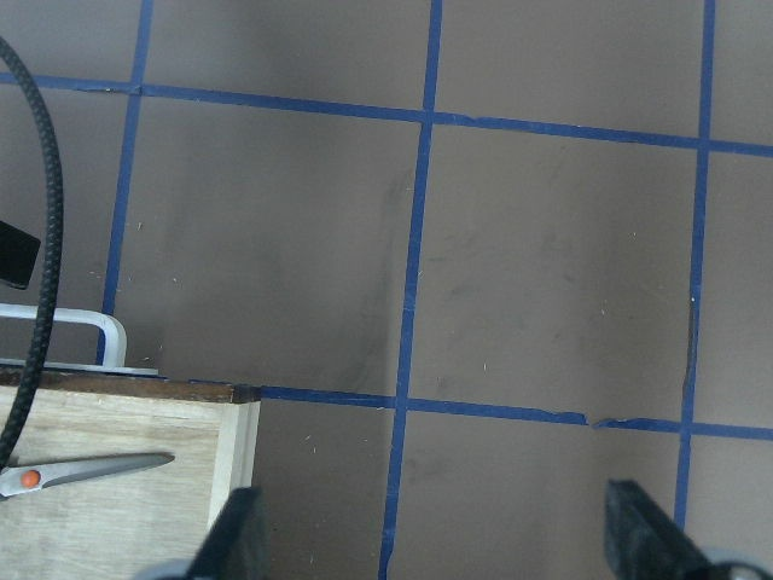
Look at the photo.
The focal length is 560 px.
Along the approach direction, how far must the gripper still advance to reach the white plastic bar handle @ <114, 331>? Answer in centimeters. 15.5 centimeters
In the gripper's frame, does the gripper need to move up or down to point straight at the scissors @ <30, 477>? Down
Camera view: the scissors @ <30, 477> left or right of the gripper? Left
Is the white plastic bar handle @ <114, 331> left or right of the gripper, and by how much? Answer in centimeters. 16.7 centimeters left
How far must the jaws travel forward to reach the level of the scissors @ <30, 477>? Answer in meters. 0.160 meters
